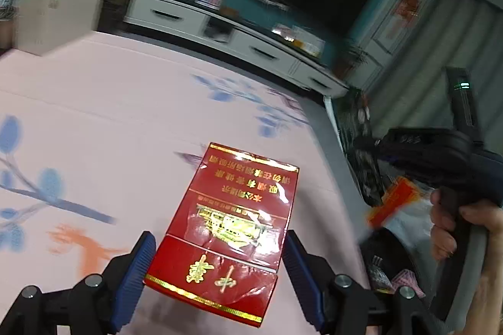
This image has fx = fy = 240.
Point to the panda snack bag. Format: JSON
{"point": null}

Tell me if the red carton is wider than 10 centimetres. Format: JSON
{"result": false}

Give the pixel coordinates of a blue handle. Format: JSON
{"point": null}

